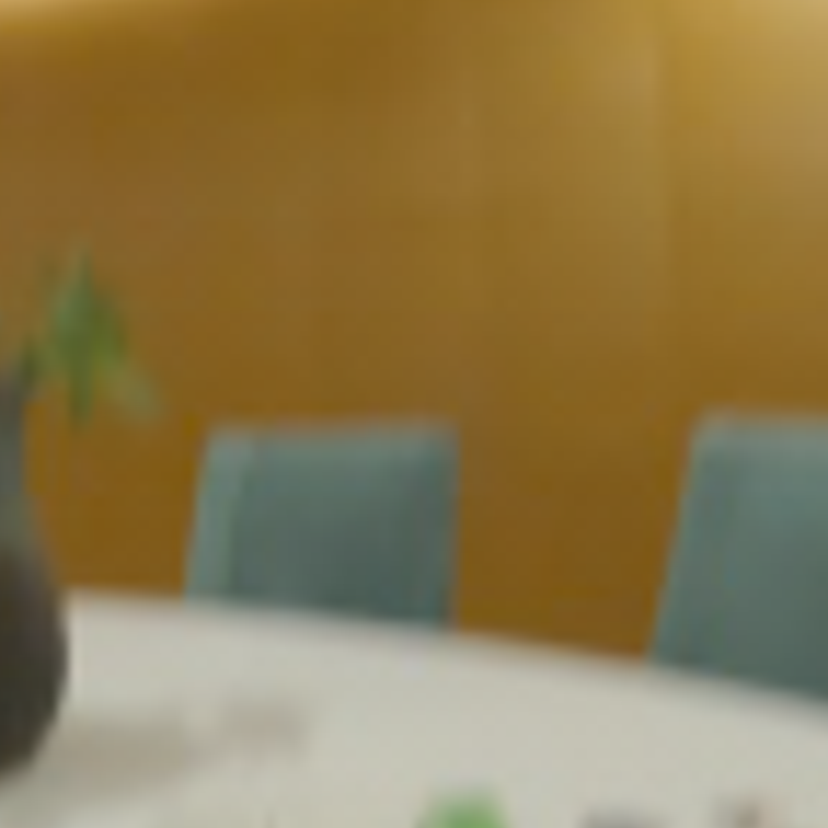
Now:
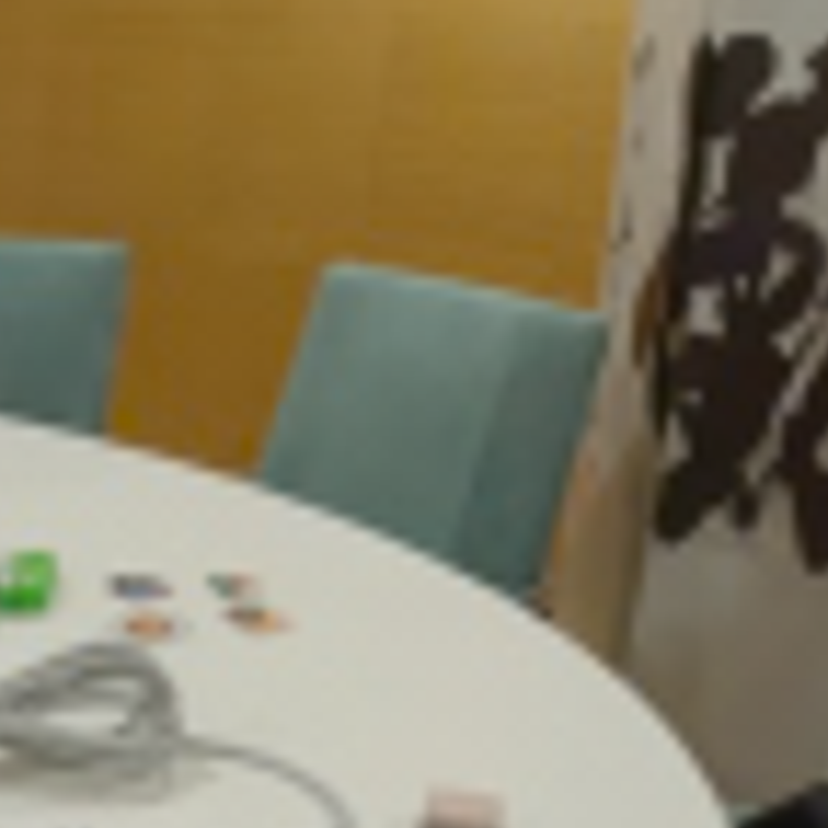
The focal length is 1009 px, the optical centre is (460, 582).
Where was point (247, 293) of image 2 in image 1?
[559, 491]
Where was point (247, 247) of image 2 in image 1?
[553, 442]
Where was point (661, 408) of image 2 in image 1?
out of view
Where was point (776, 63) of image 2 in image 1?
out of view
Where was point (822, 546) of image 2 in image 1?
out of view
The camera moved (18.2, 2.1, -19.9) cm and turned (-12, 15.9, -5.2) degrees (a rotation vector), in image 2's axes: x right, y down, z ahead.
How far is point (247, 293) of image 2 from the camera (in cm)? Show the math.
In image 1: (559, 491)
Lens distortion: too large to triangulate
Depth by eye ≈ 270.1 cm
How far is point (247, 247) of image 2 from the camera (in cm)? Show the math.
In image 1: (553, 442)
Lens distortion: too large to triangulate
Depth by eye ≈ 266.2 cm
